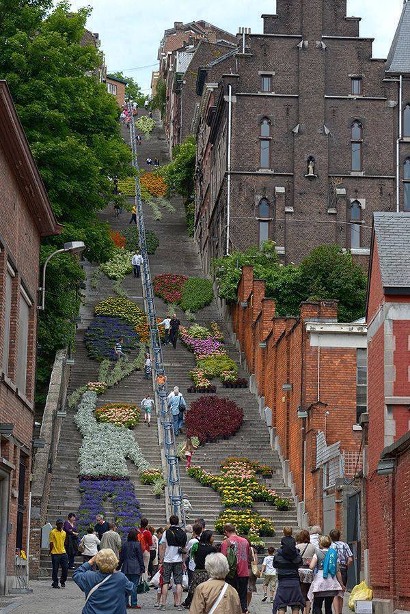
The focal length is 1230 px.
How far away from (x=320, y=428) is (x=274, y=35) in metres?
27.6

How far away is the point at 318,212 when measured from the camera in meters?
54.0

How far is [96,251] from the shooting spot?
4012 cm

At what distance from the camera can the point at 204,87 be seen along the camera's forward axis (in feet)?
229

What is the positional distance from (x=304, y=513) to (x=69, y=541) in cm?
706

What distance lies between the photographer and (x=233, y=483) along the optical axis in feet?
112

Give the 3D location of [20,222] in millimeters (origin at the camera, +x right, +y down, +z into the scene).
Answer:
(-3817, -1756, 25594)

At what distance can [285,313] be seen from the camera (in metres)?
49.6

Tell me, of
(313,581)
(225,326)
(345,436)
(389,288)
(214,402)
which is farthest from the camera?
(225,326)

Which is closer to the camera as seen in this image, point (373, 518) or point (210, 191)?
point (373, 518)

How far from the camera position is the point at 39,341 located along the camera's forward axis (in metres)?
37.0

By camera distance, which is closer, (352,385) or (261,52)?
(352,385)

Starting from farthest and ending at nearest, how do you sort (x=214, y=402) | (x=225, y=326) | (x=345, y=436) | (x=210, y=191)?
(x=210, y=191) → (x=225, y=326) → (x=214, y=402) → (x=345, y=436)

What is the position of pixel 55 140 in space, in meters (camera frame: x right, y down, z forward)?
(-4.42, -4.94, 36.59)

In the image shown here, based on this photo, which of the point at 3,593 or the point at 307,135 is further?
the point at 307,135

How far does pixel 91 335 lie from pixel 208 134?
71.0 ft

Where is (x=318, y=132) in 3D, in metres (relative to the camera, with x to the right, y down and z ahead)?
(4.99, -7.69, 54.50)

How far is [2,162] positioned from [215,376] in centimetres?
2226

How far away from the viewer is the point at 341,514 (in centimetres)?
2777

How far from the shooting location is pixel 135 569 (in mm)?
20672

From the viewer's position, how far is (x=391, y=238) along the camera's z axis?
23.4 m

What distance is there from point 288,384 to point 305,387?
2.64 m

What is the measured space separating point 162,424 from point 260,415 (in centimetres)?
460
